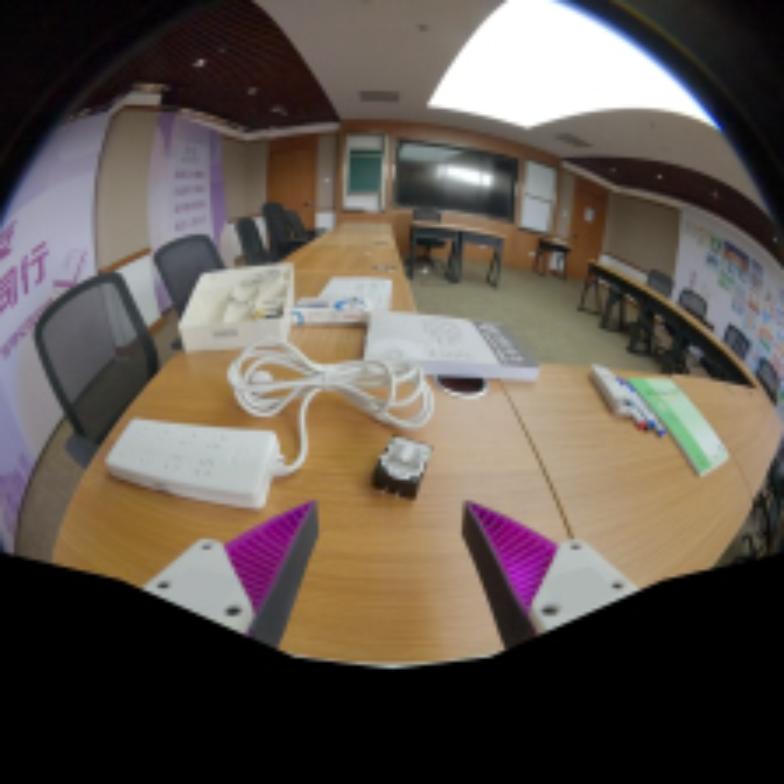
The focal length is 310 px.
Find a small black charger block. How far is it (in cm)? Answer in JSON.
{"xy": [400, 467], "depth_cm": 27.7}
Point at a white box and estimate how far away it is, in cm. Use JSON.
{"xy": [201, 327], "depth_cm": 46.7}
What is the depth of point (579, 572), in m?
0.074
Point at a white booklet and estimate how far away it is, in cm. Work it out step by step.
Location: (439, 344)
Edge pixels: (369, 337), (533, 357)
Apparent size = sqrt((533 - 369)**2 + (357 - 337)**2) = 165 px
True size ~ 28.3 cm
Distance = focal length * true size / apparent size = 310 * 28.3 / 165 = 53.2 cm
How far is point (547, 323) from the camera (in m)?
2.855
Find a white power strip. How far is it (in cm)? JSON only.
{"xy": [232, 467], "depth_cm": 25.7}
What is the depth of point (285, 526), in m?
0.120
